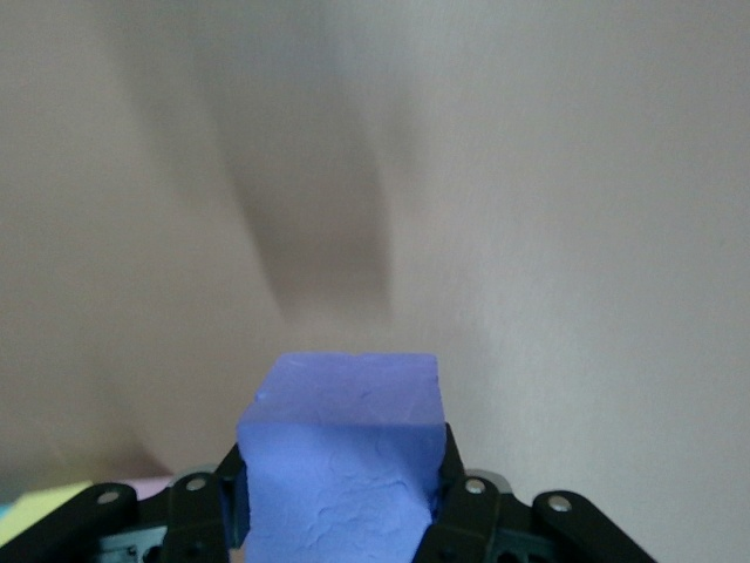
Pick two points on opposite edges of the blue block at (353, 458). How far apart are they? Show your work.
Physical size ~ 5.6 cm
Edges: (244, 458), (442, 458)
Apparent size = 442 - 244 = 198 px
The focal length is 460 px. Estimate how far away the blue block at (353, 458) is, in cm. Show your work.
Distance from the camera = focal length * physical size / apparent size = 460 * 5.6 / 198 = 13.0 cm
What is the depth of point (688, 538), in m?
0.299
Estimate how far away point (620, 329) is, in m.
0.255
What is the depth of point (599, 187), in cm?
23.1
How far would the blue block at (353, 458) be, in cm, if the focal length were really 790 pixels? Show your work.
Distance from the camera = focal length * physical size / apparent size = 790 * 5.6 / 198 = 22.3 cm
